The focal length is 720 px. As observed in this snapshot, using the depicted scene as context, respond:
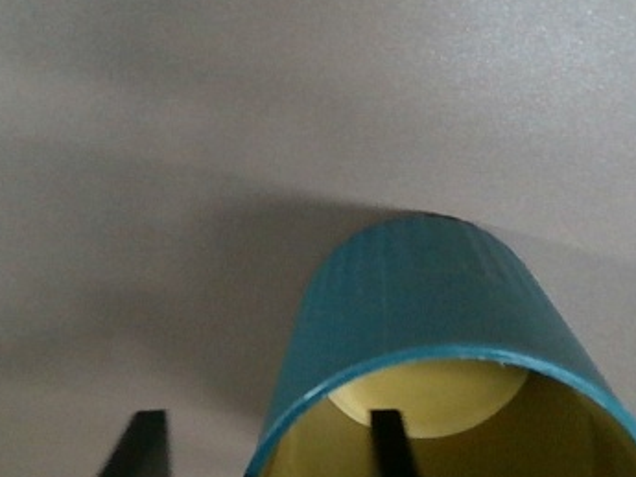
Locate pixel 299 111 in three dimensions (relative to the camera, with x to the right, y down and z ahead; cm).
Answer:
(-0.5, -3.7, 20.5)

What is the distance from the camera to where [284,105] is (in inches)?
8.06

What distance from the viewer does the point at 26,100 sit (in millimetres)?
210

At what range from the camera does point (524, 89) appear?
198 millimetres

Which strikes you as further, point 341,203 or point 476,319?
point 341,203

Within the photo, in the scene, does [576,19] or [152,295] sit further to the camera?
[152,295]

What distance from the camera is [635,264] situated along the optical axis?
0.695ft

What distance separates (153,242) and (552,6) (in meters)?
0.135

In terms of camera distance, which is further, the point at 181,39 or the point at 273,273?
the point at 273,273

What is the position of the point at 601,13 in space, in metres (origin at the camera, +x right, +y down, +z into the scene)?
(0.078, -0.062, 0.190)

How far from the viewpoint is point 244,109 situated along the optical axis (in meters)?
0.206

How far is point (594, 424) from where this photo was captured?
0.170m

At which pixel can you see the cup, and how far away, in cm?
(432, 301), 14.5 cm

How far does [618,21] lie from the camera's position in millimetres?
191

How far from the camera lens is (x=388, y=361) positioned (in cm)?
12.4

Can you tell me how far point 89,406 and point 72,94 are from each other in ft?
0.339

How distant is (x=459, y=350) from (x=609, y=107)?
0.358ft

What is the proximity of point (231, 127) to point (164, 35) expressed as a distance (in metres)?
0.032
